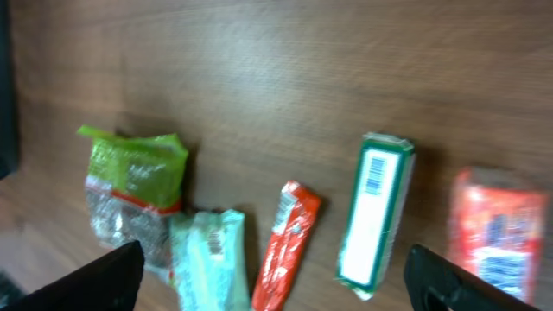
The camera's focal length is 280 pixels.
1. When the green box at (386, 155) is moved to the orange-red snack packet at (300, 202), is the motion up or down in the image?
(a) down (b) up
(a) down
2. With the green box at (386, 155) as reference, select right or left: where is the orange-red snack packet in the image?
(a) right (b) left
(b) left
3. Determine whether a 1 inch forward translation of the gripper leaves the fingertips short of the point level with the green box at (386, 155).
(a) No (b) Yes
(b) Yes
